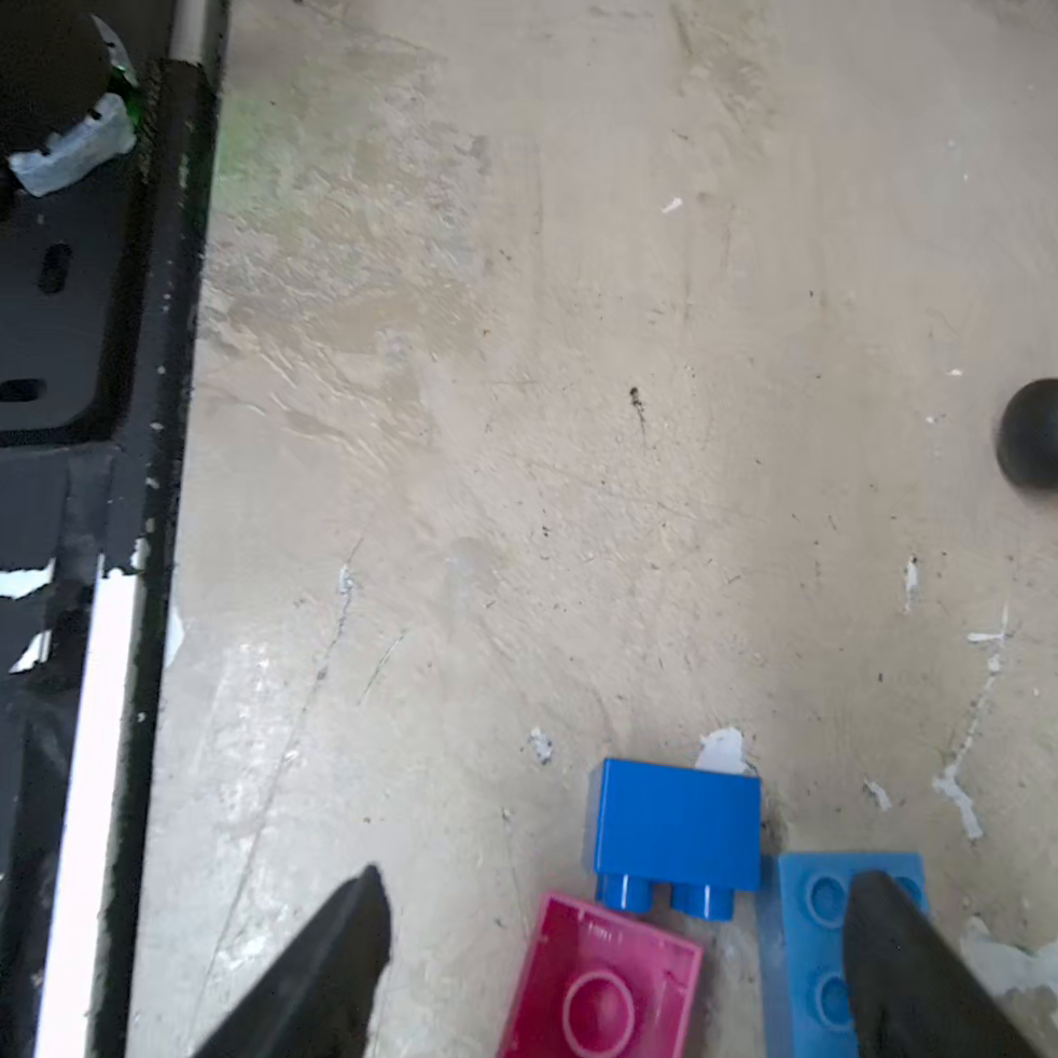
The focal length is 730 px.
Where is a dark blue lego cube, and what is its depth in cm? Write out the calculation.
Pixel: (668, 817)
Opposite edges: (589, 832), (759, 848)
Size in pixels = sqrt((759 - 589)^2 + (848 - 832)^2) = 171 px
Real size: about 3.3 cm
Distance = focal length * real size / size in pixels = 730 * 3.3 / 171 = 14.1 cm
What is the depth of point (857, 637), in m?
0.190
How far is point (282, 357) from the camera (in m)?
0.202
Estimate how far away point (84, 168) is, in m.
0.203
